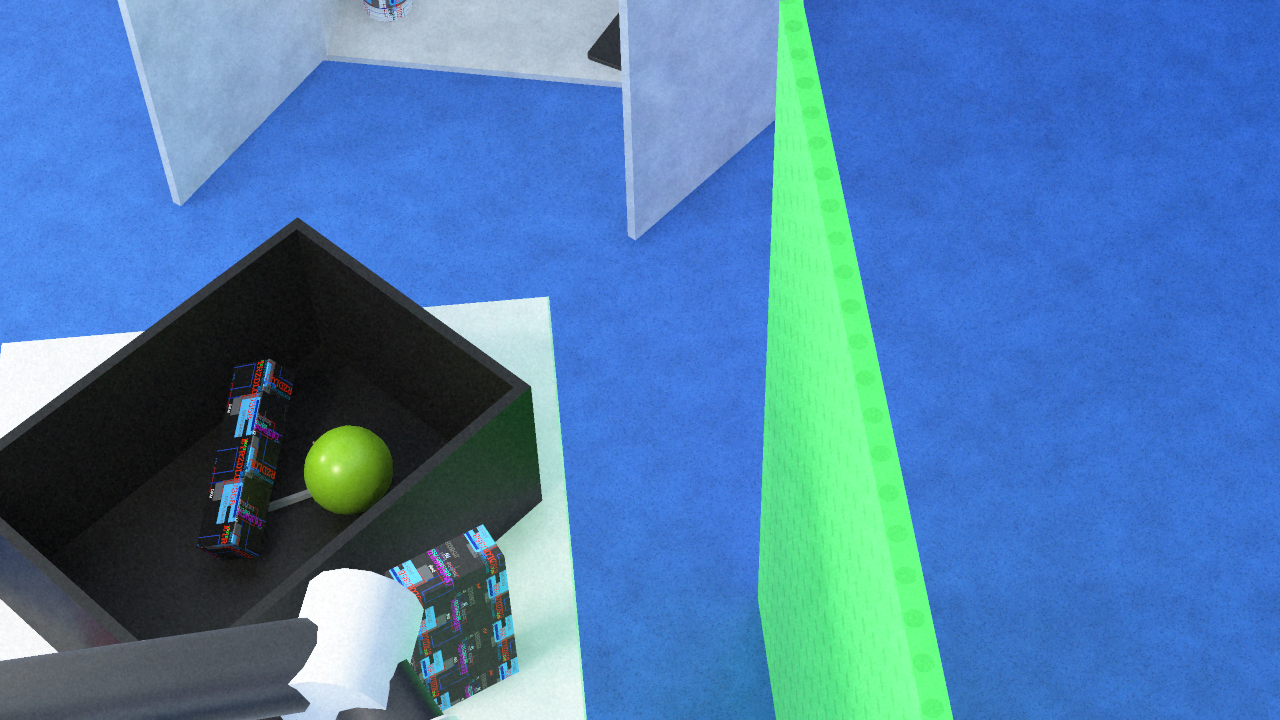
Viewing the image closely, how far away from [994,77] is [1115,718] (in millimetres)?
1072

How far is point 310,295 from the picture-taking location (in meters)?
2.07

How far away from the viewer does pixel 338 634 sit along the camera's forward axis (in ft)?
4.55

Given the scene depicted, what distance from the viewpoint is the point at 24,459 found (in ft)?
6.16

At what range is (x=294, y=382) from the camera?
2.10 m

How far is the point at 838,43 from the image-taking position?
3264 millimetres

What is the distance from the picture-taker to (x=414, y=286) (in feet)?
9.78

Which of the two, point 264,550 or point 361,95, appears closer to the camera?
point 264,550

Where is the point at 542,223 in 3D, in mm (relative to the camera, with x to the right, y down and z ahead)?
(-136, -191, 3048)

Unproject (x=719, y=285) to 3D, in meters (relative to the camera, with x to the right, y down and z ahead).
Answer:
(0.108, -0.101, 2.969)

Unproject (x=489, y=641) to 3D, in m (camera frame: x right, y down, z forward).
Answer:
(-0.127, 0.237, 1.833)

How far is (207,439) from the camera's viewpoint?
81.02 inches

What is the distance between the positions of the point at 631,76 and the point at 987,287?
0.58 meters

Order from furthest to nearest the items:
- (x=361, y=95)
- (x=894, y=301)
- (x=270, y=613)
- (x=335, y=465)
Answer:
(x=361, y=95) → (x=894, y=301) → (x=335, y=465) → (x=270, y=613)

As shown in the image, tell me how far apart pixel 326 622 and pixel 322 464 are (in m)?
0.56

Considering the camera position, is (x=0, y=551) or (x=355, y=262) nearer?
(x=0, y=551)

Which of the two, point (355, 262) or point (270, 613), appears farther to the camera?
point (355, 262)

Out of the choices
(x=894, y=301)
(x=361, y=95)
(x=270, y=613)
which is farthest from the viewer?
(x=361, y=95)

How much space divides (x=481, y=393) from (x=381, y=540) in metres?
0.18

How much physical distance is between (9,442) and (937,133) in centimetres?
165.9

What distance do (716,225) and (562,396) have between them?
364 mm

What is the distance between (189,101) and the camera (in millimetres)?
2996

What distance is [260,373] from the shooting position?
1.99 metres
